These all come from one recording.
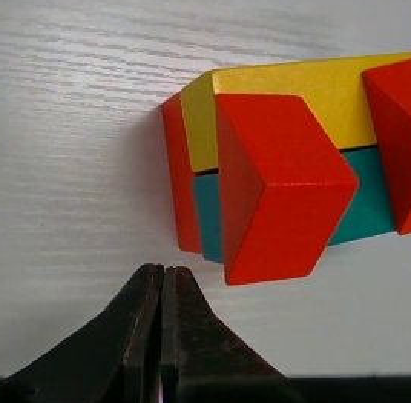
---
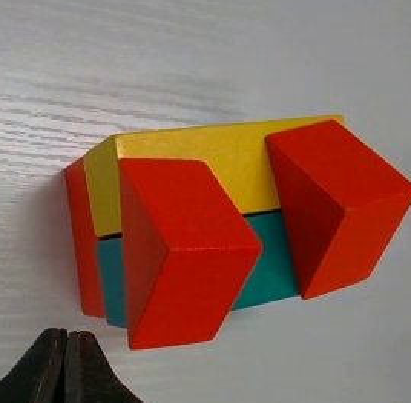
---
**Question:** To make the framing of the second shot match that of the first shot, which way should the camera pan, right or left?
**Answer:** Left.

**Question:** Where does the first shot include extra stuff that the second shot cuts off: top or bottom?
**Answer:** Bottom.

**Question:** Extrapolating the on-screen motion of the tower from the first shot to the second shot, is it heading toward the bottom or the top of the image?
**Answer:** The bottom.

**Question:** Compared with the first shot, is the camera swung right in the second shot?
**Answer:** Yes.

